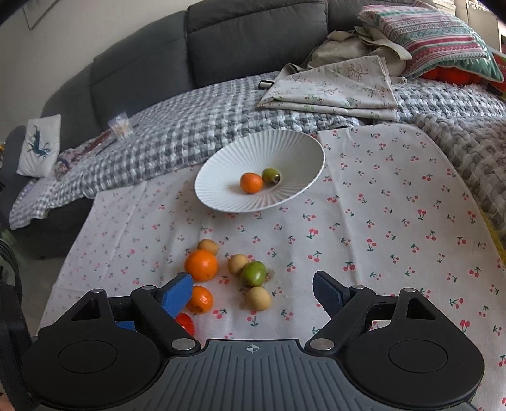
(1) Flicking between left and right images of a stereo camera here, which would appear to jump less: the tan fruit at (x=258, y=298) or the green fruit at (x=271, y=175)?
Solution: the green fruit
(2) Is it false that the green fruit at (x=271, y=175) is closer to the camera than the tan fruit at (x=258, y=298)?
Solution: yes
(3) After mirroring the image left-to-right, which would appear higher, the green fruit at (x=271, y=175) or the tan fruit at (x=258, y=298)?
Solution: the green fruit
